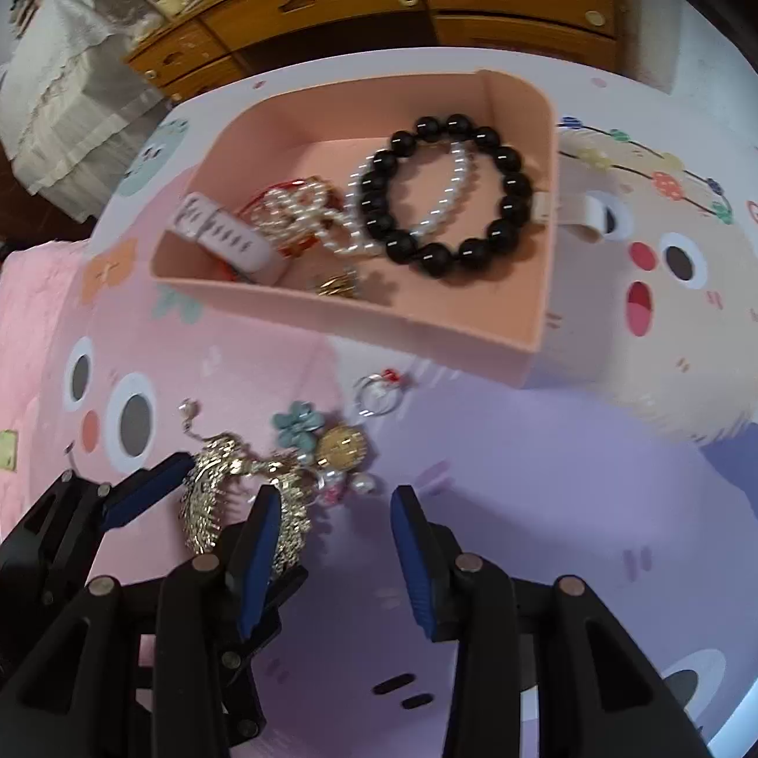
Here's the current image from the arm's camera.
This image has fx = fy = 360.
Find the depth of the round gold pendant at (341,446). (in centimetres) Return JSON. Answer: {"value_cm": 14.2}
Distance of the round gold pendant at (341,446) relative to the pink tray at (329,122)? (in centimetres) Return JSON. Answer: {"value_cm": 18.1}
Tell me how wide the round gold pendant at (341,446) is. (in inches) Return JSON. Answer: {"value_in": 0.8}
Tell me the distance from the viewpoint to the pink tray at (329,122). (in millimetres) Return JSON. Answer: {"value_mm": 160}
